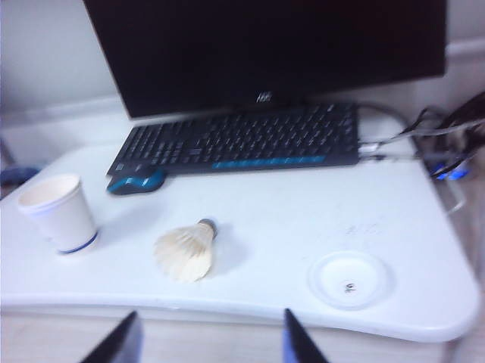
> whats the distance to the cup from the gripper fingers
36.8 centimetres
